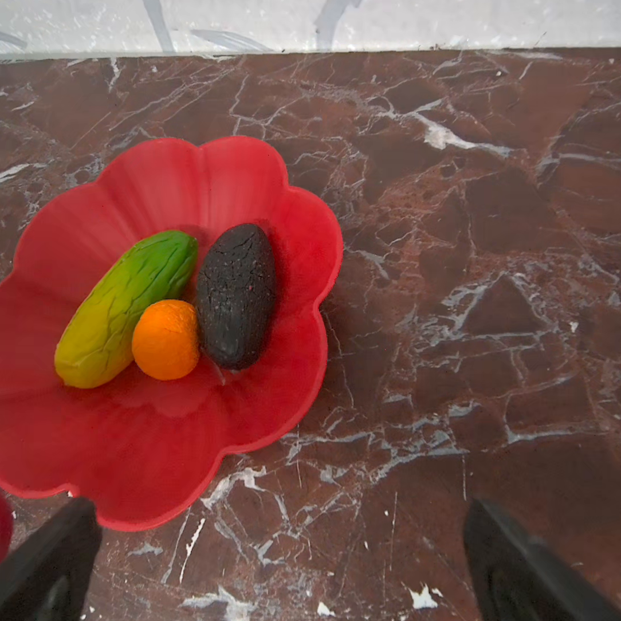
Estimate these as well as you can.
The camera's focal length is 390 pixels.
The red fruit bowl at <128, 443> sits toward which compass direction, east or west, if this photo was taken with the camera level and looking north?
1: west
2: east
1: west

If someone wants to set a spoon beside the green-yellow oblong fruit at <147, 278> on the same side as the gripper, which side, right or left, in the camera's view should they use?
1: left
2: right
2: right

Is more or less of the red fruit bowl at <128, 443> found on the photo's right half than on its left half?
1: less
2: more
1: less

